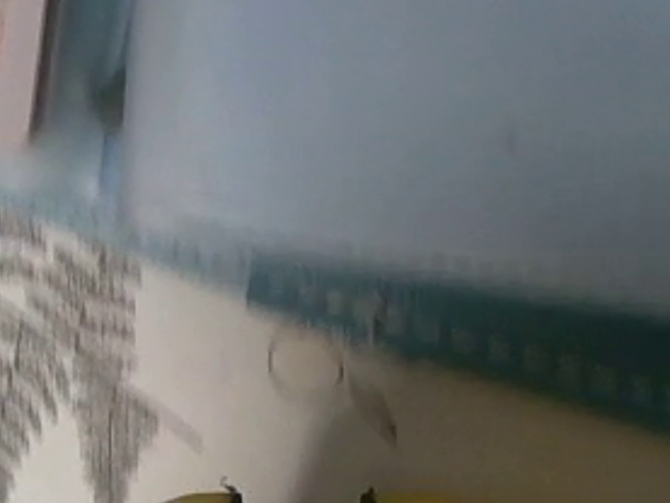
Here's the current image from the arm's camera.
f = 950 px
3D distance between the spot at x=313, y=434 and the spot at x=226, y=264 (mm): 20
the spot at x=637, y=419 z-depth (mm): 86
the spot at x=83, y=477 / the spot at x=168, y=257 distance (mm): 29
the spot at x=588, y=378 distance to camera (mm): 86
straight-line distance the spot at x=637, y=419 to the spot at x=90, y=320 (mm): 60
